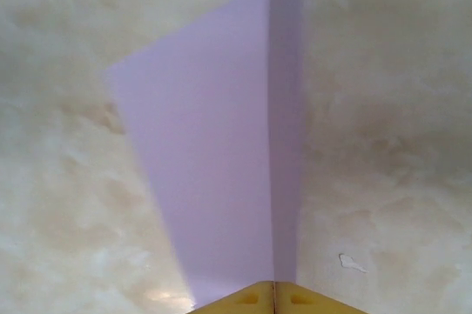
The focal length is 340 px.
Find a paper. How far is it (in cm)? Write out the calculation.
Location: (207, 99)
Edge pixels: (127, 133), (302, 132)
Size in the image = sqrt((302 - 127)**2 + (133 - 132)**2) = 175 px
Physical size ~ 11.3 cm
Distance = focal length * physical size / size in the image = 340 * 11.3 / 175 = 22.0 cm
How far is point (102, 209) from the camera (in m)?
0.225
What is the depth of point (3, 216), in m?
0.242
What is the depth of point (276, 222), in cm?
20.1
